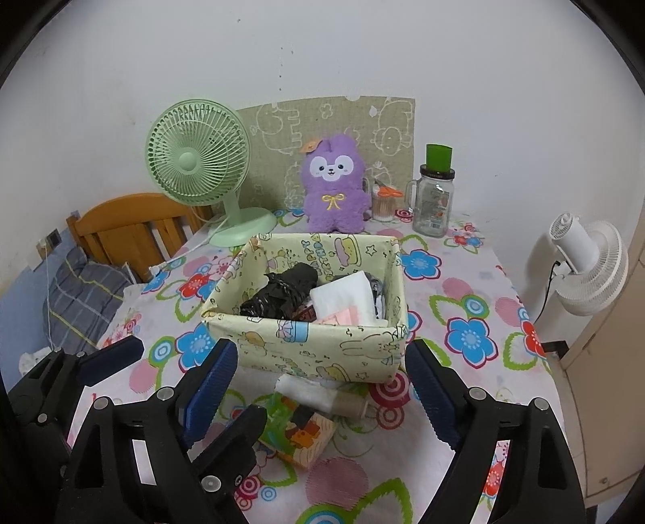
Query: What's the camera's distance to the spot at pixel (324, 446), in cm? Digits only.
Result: 19.4
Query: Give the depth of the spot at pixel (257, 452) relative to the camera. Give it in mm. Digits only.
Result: 197
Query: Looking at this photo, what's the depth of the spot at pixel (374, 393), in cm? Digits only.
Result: 24.4
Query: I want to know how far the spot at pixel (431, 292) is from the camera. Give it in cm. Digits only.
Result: 35.2
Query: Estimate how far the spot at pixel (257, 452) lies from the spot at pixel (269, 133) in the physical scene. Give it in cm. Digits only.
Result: 61.8
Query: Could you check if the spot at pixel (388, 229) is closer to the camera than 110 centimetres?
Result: Yes
